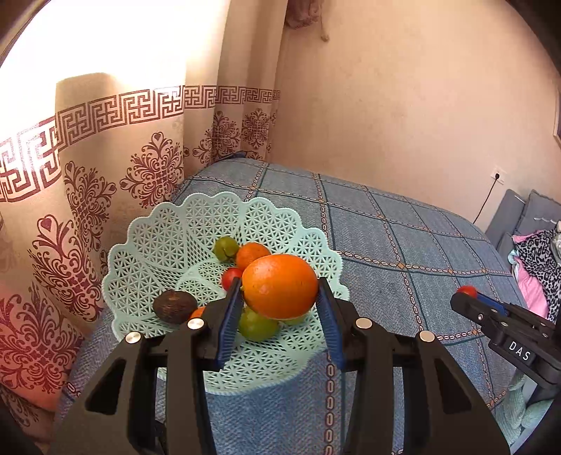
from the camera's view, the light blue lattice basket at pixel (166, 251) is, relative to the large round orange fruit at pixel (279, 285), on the left.
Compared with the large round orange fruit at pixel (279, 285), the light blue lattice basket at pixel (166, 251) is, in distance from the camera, farther.
